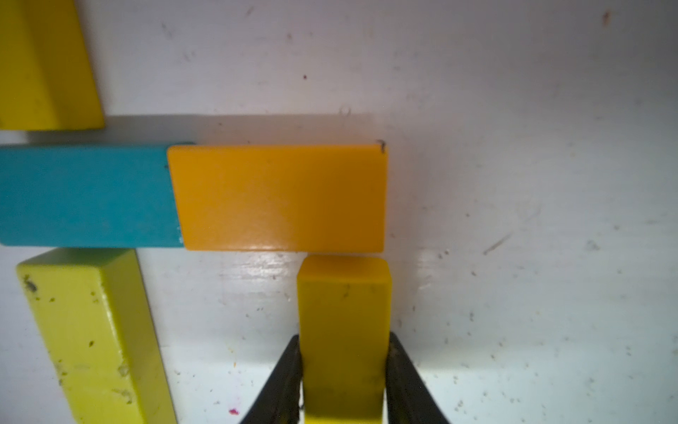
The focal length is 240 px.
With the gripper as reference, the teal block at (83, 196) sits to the left.
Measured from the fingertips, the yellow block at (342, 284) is 1.5 in away.
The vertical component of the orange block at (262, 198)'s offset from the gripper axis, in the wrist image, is 2.4 in up.
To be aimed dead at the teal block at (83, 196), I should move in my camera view up.
